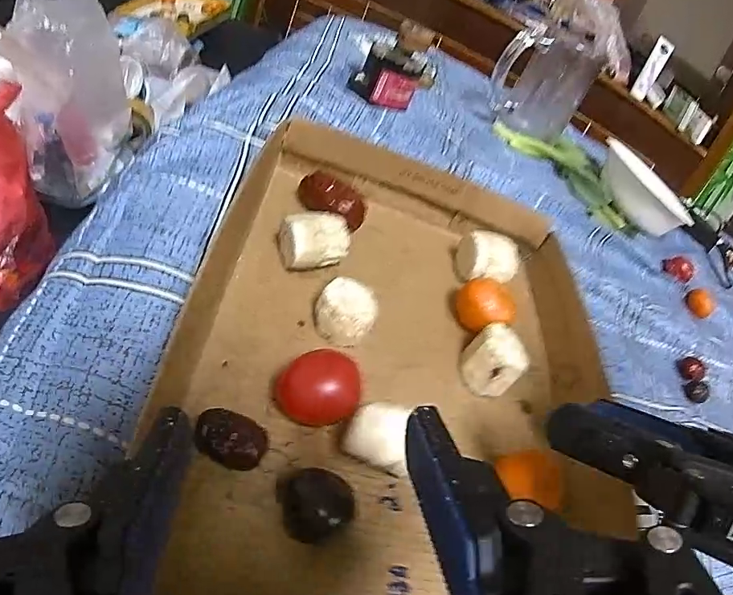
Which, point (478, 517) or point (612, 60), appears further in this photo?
point (612, 60)

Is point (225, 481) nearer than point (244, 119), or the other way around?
point (225, 481)

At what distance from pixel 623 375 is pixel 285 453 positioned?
26.0 cm

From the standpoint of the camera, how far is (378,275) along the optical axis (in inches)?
11.01

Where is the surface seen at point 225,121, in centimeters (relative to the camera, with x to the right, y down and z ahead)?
(-9.6, -12.3, 31.9)

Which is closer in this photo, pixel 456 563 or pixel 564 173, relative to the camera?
pixel 456 563

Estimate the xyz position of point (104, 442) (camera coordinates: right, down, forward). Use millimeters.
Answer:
(-88, 51, 147)

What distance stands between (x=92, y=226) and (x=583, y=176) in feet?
1.693

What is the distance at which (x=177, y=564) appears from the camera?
137 millimetres

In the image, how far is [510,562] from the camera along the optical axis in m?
0.073

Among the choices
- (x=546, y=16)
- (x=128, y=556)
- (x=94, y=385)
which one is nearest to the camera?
(x=128, y=556)

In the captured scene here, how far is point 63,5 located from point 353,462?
2.231 ft

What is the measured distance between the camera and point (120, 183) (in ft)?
0.815

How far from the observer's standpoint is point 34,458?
0.432 feet

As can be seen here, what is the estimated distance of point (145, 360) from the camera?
177 mm

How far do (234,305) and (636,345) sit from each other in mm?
315

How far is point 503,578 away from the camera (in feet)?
0.232

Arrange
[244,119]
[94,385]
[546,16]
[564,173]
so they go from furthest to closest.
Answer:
1. [546,16]
2. [564,173]
3. [244,119]
4. [94,385]

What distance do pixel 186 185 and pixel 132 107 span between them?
1.881ft

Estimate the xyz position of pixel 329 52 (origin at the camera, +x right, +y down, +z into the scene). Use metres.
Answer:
(-0.035, -0.276, 0.509)

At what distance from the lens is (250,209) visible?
0.858ft

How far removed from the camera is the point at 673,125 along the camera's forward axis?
96.3 cm

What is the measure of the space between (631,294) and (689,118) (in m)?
0.846
